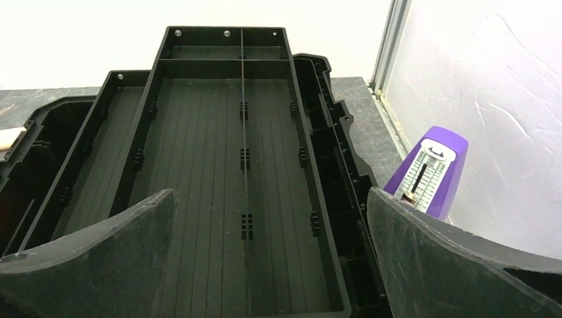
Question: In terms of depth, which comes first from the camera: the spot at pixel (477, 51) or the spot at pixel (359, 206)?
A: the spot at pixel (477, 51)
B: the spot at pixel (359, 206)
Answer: B

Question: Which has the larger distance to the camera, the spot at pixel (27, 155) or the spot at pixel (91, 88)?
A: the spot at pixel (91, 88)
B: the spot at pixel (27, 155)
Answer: A

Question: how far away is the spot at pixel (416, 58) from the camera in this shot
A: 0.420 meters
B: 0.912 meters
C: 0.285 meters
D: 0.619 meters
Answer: D

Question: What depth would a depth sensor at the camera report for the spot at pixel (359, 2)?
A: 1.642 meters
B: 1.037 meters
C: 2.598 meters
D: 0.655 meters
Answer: D

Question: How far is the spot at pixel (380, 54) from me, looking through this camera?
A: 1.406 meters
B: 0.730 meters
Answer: B

